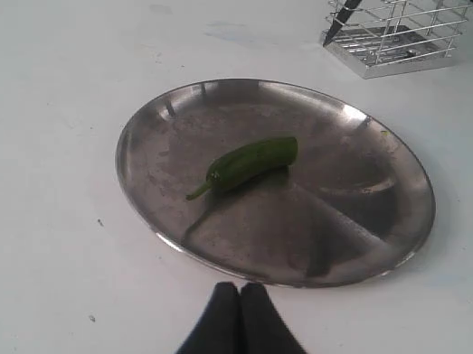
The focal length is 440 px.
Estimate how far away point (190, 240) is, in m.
0.298
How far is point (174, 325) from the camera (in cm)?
24.7
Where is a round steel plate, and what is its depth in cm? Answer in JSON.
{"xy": [361, 226], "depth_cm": 33.3}
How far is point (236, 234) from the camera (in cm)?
30.9
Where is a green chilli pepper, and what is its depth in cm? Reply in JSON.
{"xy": [247, 163], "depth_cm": 34.0}
